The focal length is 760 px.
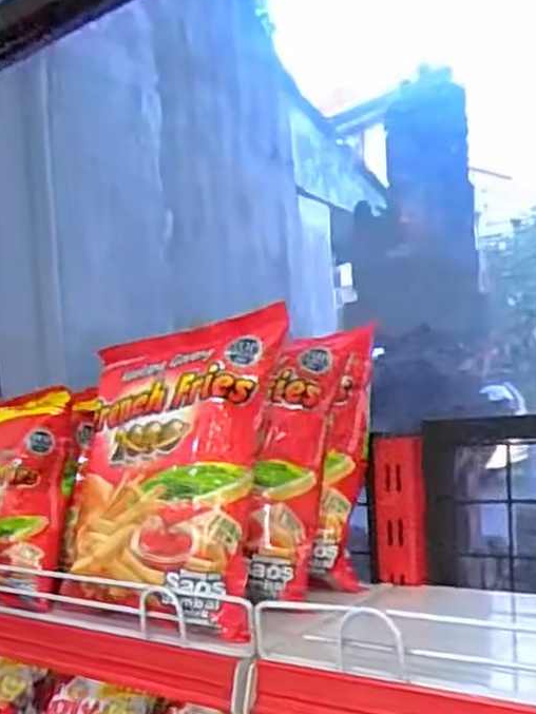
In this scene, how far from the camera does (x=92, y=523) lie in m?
0.602

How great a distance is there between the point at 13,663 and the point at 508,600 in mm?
481

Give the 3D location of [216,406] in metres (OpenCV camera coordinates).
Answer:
(-0.039, 0.038, 0.575)

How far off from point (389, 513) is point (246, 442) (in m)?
0.181

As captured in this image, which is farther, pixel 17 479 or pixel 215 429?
pixel 17 479

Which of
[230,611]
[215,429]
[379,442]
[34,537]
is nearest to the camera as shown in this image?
[230,611]

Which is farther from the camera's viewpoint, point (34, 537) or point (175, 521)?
point (34, 537)

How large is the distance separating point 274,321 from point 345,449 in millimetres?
175

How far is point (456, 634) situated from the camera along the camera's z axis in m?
0.663

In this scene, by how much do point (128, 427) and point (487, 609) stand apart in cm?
34.9

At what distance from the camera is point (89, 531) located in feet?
1.969

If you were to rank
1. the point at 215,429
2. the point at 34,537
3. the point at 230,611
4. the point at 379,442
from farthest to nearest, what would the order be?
the point at 379,442
the point at 34,537
the point at 215,429
the point at 230,611

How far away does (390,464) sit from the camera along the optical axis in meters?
0.689

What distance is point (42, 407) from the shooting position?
0.677 meters

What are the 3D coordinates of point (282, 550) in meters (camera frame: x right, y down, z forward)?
(0.012, 0.156, 0.606)

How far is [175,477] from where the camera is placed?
1.834ft

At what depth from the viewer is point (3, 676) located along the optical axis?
2.359 feet

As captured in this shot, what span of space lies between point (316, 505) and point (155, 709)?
0.233 m

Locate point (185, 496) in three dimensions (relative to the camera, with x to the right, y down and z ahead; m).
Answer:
(-0.060, 0.102, 0.546)

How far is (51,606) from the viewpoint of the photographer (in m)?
0.610

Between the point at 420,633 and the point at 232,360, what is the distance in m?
0.298

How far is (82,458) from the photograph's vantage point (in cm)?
68.0

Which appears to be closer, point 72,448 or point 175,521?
point 175,521
